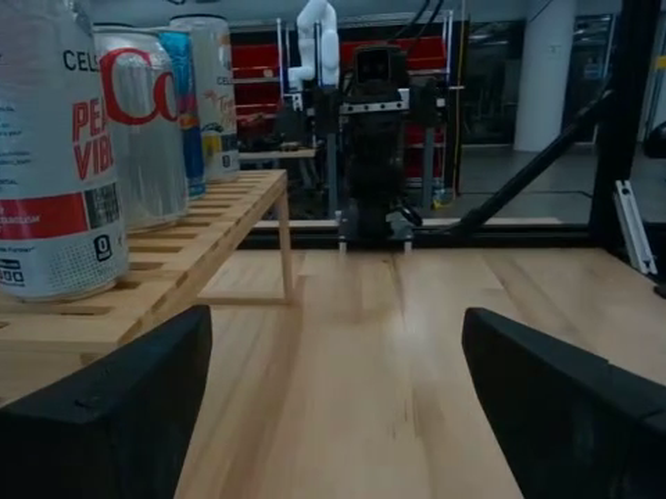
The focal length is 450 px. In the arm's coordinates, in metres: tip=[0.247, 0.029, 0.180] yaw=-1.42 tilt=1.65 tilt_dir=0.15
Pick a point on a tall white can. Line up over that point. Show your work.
Tall white can: at (17, 61)
Going straight down, the gripper lands: below the picture
Gap right in the picture ≈ -0.116 m
Gap up in the picture ≈ 0.076 m
Picture right, in the arm's axes = (cos(yaw), sin(yaw)) = (cos(-1.42), sin(-1.42)) = (0.150, -0.989)
Picture up, in the arm's axes = (-sin(yaw), cos(yaw)) = (0.989, 0.150)
Move = gap right × picture right + gap up × picture up = -0.116 × (0.150, -0.989) + 0.076 × (0.989, 0.150) = (0.058, 0.126) m
New position = tip + move = (0.247, 0.029) + (0.058, 0.126) = (0.305, 0.155) m
Distance to move = √(0.058² + 0.126²) = 0.139 m
Lined up already (within 0.02 m)? 0.139 ≥ 0.02, so no
